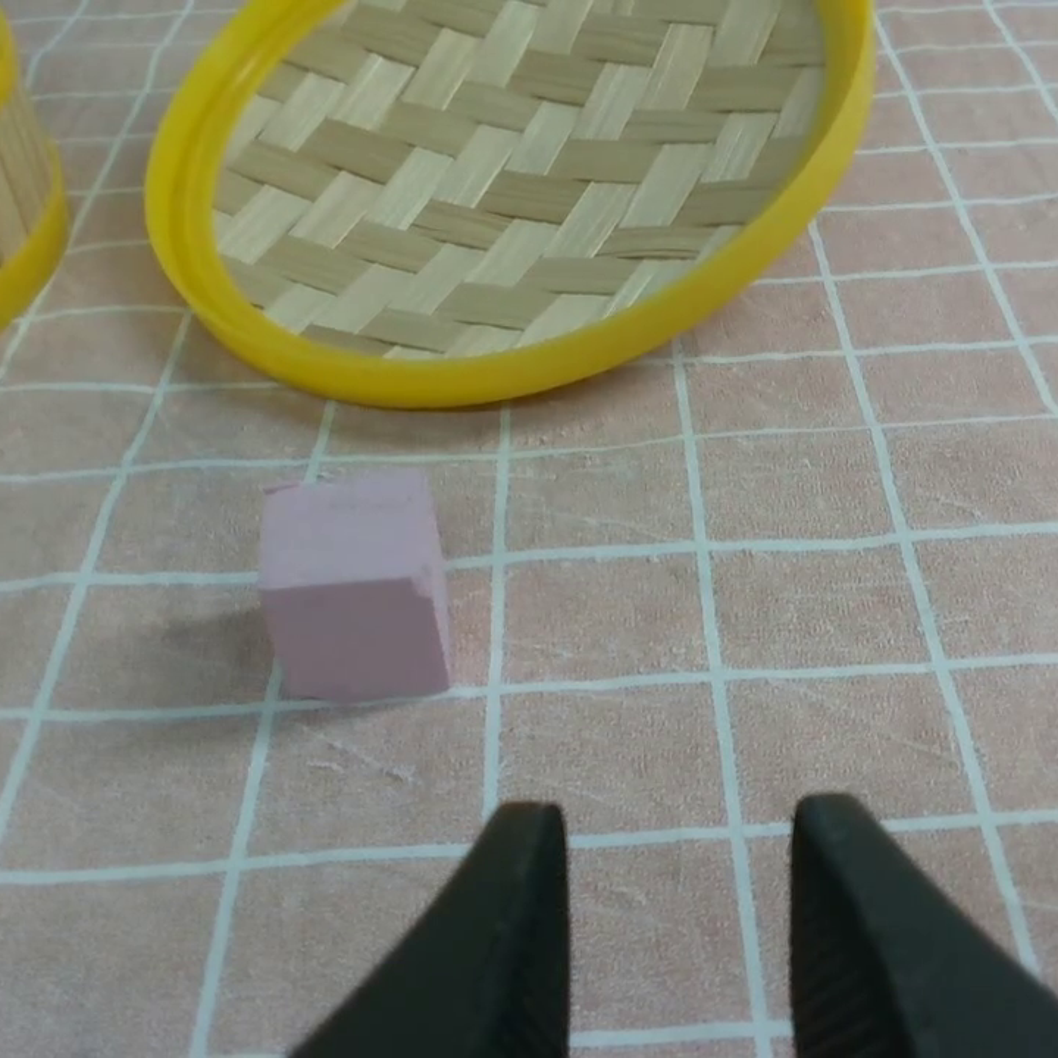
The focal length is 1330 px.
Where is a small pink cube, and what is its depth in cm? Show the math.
Location: (354, 587)
Opposite edges: (342, 478), (362, 701)
Apparent span = sqrt((362 - 342)^2 + (701 - 478)^2) = 224 px
Actual span: about 4.8 cm
Distance from the camera = focal length * actual span / apparent span = 1330 * 4.8 / 224 = 28.5 cm
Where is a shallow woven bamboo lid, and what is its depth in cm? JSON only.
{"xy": [513, 177], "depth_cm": 41.3}
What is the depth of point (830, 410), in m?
0.352
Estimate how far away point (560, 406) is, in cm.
36.0
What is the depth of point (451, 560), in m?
0.317
